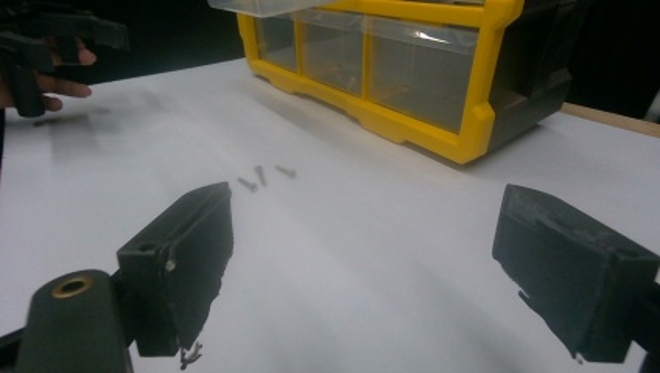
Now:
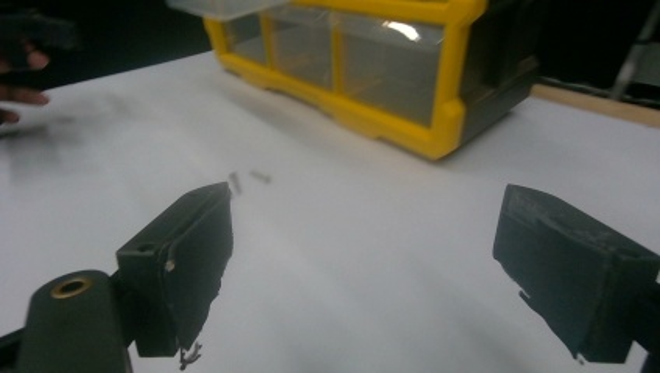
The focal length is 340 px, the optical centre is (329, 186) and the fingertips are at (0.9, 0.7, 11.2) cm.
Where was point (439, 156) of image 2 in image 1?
[466, 160]
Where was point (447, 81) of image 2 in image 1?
[478, 84]
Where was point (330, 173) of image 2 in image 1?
[354, 172]
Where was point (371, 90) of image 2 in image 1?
[399, 97]
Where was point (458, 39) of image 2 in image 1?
[492, 42]
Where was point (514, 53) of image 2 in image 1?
[547, 63]
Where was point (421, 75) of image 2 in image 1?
[449, 85]
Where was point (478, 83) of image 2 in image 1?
[509, 89]
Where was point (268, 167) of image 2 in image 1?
[293, 163]
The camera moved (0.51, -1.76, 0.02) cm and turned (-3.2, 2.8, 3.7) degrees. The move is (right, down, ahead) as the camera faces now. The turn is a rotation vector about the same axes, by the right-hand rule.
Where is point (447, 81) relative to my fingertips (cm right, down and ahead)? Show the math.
Match in image 1: (478, 84)
Lens distortion: small
Corrected for the turn = (478, 84) rotated by (3.2, -2.8, -3.7) degrees = (454, 56)
Disparity in y = 56 - 81 = -25 px
Pixels from centre = 56 - 186 = -130 px
Depth = (focal length · move down - pixels from centre · move ahead) / disparity = (340 · (-1.76) - (-130) · 0.02) / (-25) = (-598.4 - (-2.6)) / (-25) = -595.8 / (-25) = 23.8 cm
Right of the camera = (x - centre x) · depth / focal length = (447 - 329) · 23.8 / 340 = 8.3 cm
Down from the camera = (y - centre y) · depth / focal length = (81 - 186) · 23.8 / 340 = -7.3 cm
Offset = (right, down, depth) - fingertips = (8.3, -7.3, 23.8) - (0.9, 0.7, 11.2) = (7.4, -8.0, 12.6) cm
Would the fingertips close on that exact spot? no
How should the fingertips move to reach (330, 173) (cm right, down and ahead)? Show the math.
Match in image 1: (354, 172)
Lens distortion: small
Corrected for the turn = (354, 172) rotated by (3.2, -2.8, -3.7) degrees = (336, 152)
Disparity in y = 152 - 173 = -21 px
Pixels from centre = 152 - 186 = -34 px
Depth = (focal length · move down - pixels from centre · move ahead) / disparity = (340 · (-1.76) - (-34) · 0.02) / (-21) = (-598.4 - (-0.68)) / (-21) = -597.72 / (-21) = 28.5 cm
Right of the camera = (x - centre x) · depth / focal length = (330 - 329) · 28.5 / 340 = 0.1 cm
Down from the camera = (y - centre y) · depth / focal length = (173 - 186) · 28.5 / 340 = -1.1 cm
Offset = (right, down, depth) - fingertips = (0.1, -1.1, 28.5) - (0.9, 0.7, 11.2) = (-0.8, -1.8, 17.3) cm
Would the fingertips close on that exact spot? no
